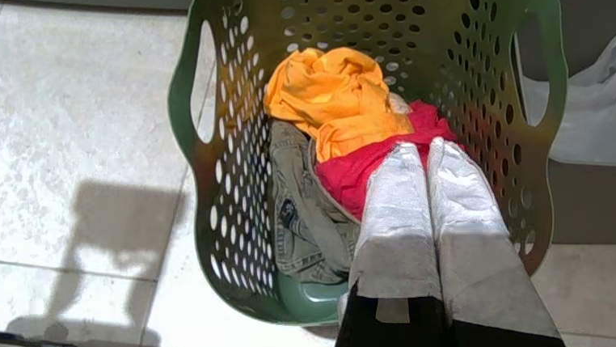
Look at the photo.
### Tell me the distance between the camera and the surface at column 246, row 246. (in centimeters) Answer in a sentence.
It's 54.6 cm away.

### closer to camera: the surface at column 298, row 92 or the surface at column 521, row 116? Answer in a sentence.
It's the surface at column 521, row 116.

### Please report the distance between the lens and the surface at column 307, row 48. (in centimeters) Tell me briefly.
Around 67.2 cm.

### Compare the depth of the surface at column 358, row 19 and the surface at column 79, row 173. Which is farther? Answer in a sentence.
The surface at column 79, row 173 lies farther out.

